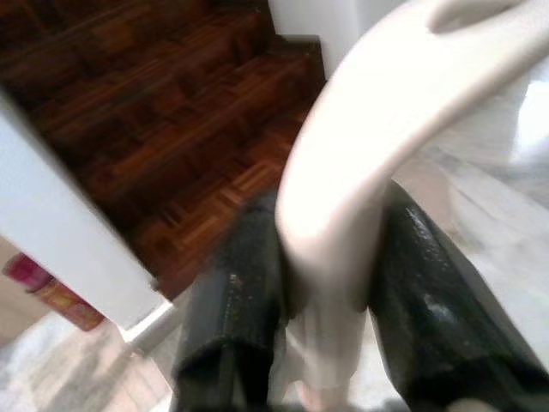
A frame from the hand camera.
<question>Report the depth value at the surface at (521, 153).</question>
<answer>102 cm from the camera.</answer>
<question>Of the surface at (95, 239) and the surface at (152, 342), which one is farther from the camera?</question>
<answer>The surface at (152, 342) is the farther one.</answer>
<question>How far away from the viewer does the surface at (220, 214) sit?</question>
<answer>About 96 cm from the camera.</answer>
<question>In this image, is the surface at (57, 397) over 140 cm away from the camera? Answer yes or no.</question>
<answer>no</answer>
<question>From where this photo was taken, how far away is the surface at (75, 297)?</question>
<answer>About 97 cm from the camera.</answer>
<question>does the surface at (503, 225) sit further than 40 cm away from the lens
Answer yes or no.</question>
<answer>yes</answer>
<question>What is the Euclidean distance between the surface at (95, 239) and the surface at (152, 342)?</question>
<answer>Around 34 cm, point to point.</answer>
